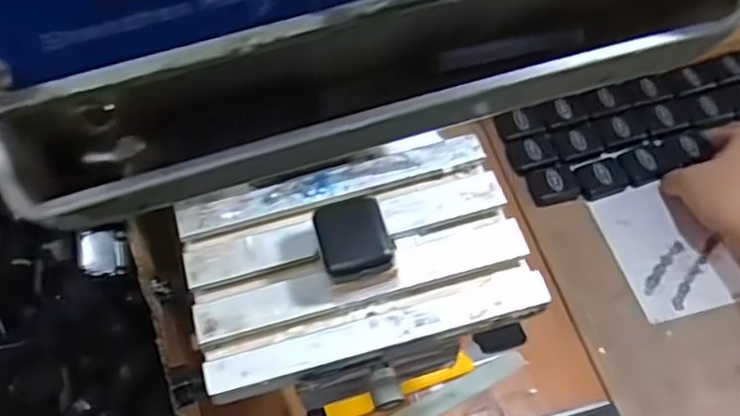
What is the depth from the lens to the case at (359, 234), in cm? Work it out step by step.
Opposite edges: (343, 200), (363, 278)
True size across the line of sight ≈ 4.3 cm
Size in the image = √((363 - 343)² + (278 - 200)²) = 81 px
Focal length ≈ 640 px
Depth = focal length × true size / size in the image = 640 × 4.3 / 81 = 34.0 cm
